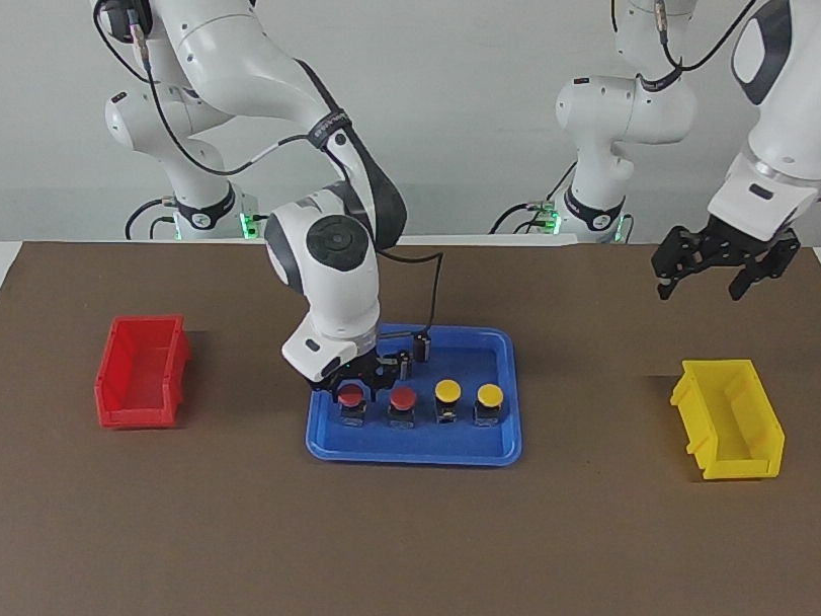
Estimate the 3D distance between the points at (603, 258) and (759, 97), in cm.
63.6
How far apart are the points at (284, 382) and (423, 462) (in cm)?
27.5
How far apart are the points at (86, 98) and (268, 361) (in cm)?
104.9
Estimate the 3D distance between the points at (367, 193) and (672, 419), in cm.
62.3
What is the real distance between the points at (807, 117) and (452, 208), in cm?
148.6
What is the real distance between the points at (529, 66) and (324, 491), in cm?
126.0
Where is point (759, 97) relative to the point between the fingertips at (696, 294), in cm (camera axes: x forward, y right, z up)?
-18.5, -2.9, 16.5
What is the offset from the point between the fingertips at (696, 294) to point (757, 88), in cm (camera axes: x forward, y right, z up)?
-19.0, -3.4, 17.2
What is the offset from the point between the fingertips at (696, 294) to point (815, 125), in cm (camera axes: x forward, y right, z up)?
-23.8, -1.2, 11.9
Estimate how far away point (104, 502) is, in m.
0.921
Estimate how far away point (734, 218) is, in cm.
58.8
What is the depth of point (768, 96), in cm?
58.1
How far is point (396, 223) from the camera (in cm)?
77.4
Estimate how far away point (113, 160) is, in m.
1.779
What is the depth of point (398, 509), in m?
0.921
